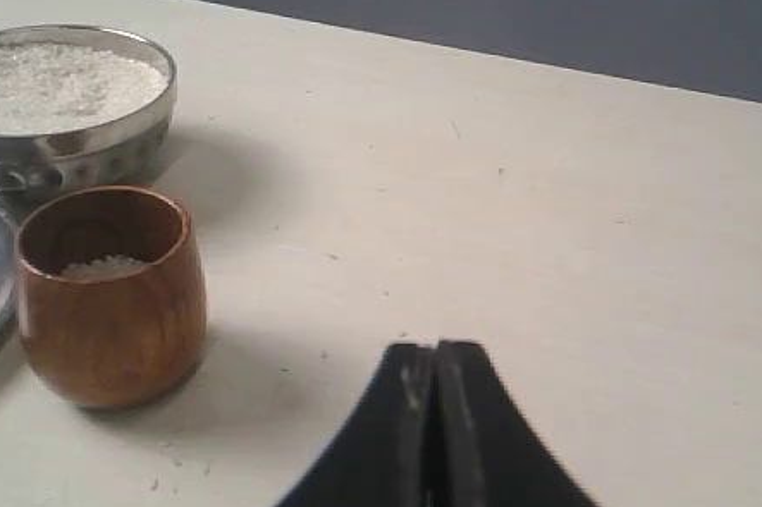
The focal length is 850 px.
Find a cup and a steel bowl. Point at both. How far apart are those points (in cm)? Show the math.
Cup: at (109, 339), depth ≈ 33.4 cm
Steel bowl: at (33, 167), depth ≈ 44.3 cm
Offset in the image plane ≈ 10.7 cm
Depth offset = 44.3 - 33.4 = 10.9 cm
Straight-line distance = √(offset in the image plane² + depth offset²) = √(10.7² + 10.9²) = 15.3 cm
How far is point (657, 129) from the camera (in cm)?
63.0
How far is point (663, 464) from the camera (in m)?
0.37
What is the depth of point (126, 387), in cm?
34.9
